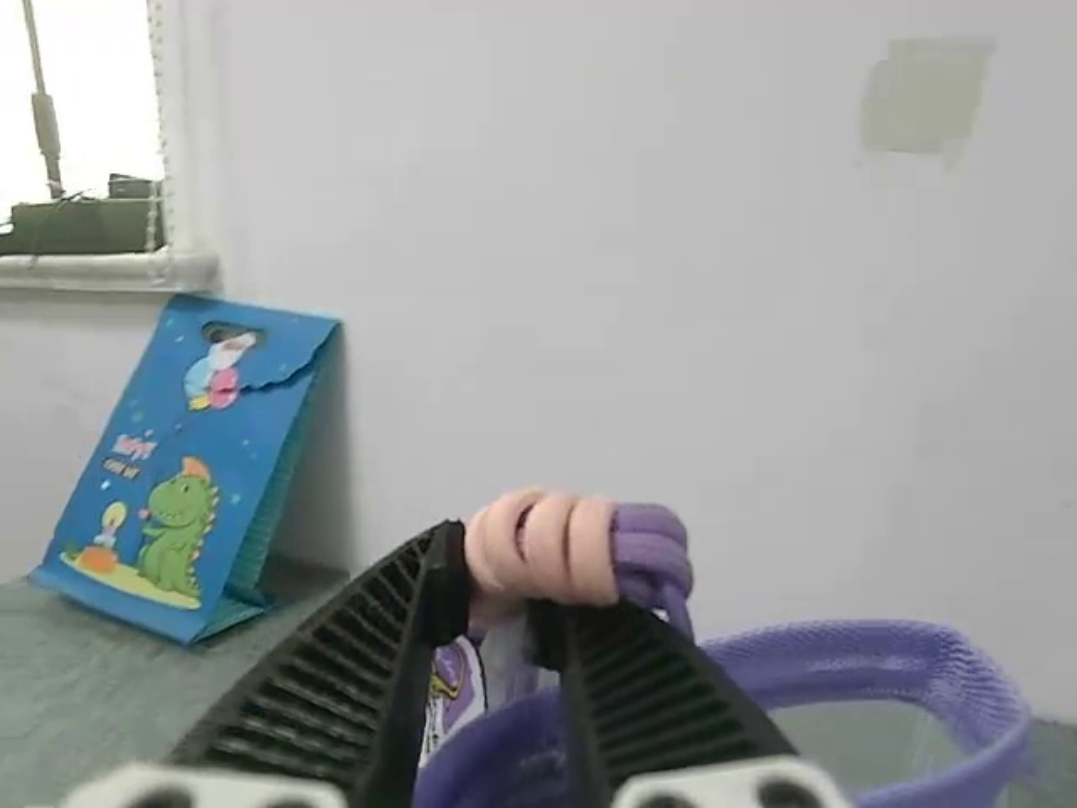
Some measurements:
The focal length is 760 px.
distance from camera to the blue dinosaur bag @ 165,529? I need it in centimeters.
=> 59.3 centimeters or so.
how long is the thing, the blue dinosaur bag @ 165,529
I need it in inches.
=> I'd put the blue dinosaur bag @ 165,529 at 10.3 inches.
